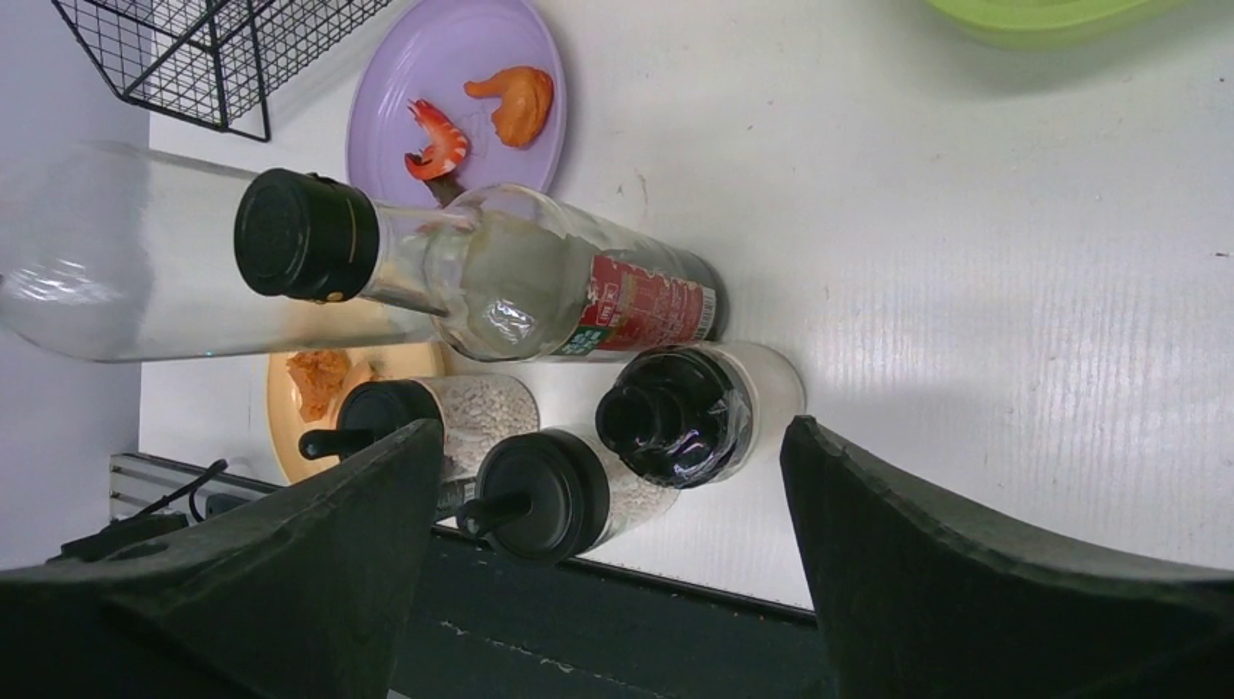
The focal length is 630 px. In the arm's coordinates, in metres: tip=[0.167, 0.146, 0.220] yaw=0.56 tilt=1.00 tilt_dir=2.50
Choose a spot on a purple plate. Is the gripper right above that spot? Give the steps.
Purple plate: pixel (456, 40)
Going straight down, the gripper lands at: (759, 405)
Offset right in the image ≈ -0.241 m
Offset up in the image ≈ 0.250 m
Image right, in the arm's axes = (cos(yaw), sin(yaw)) = (cos(0.56), sin(0.56)) = (0.847, 0.531)
Image up, in the arm's axes = (-sin(yaw), cos(yaw)) = (-0.531, 0.847)
Move = offset right × image right + offset up × image up = -0.241 × (0.847, 0.531) + 0.250 × (-0.531, 0.847) = (-0.337, 0.084) m
New position = tip + move = (0.167, 0.146) + (-0.337, 0.084) = (-0.170, 0.230) m
Distance to move = √((-0.337)² + 0.084²) = 0.347 m
Lined up (within 0.02 m)? 0.347 ≥ 0.02, so no
